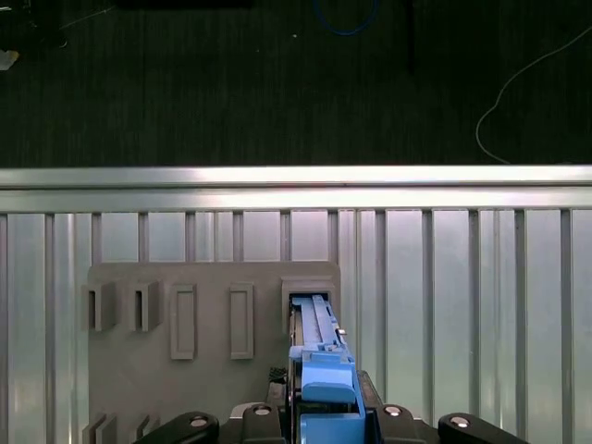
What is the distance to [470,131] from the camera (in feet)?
3.700

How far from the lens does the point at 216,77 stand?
1.100 meters

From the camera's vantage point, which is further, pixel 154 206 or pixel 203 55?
pixel 203 55

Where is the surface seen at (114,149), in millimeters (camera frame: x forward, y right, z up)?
(1096, -550, 233)

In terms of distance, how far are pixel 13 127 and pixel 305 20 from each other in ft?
3.111

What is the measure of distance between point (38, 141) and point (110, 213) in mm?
1045

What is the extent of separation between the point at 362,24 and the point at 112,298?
1.125m

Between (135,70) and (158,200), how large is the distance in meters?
0.983

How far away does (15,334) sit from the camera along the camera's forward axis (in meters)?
0.302

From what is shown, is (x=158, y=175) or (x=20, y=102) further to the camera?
(x=20, y=102)

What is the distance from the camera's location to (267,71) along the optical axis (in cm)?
110.4

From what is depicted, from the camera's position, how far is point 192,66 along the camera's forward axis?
3.601 ft

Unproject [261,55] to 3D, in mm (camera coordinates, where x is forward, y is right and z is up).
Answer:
(1104, -106, 520)

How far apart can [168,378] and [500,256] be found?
29.6cm

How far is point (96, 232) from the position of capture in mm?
305

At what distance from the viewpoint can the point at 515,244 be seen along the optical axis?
309 mm

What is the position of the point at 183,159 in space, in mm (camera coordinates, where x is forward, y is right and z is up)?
(1097, -339, 201)

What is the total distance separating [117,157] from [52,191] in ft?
2.883

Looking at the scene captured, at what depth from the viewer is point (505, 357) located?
30.9 centimetres

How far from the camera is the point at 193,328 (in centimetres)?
29.0

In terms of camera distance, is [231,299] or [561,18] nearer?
[231,299]
